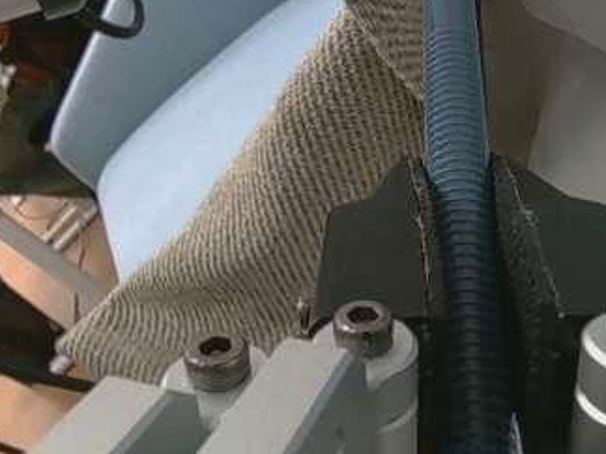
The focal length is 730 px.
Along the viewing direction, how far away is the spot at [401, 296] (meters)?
0.112 m

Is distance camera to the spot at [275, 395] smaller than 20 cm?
Yes

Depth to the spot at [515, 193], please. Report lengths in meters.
0.139 m

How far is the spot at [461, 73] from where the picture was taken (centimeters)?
17.0 cm

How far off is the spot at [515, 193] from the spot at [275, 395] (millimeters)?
74 mm

